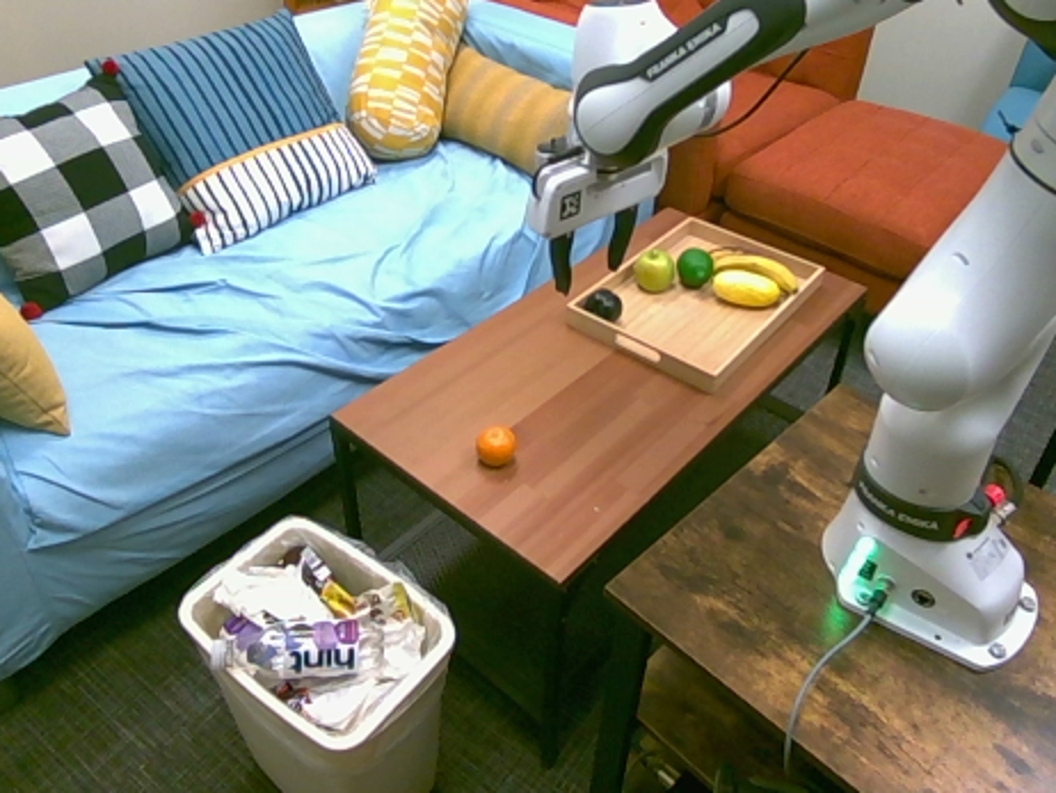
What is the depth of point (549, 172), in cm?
100.2
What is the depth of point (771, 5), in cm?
73.9
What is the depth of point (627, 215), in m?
1.12
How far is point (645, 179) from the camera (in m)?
1.10
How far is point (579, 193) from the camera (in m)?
1.03
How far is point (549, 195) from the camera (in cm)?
100.0
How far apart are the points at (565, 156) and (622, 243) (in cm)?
18.0
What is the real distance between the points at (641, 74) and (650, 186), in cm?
29.5
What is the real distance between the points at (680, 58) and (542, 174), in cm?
23.9
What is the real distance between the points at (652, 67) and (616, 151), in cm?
9.0
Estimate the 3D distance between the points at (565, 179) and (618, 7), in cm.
18.8
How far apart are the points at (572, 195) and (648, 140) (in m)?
0.18
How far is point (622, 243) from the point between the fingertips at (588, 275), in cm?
5.9
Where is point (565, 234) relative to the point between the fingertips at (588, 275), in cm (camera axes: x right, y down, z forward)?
-3.4, -4.5, -8.7
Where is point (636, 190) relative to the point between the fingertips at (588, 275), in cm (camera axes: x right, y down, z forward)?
5.4, -10.1, -4.9
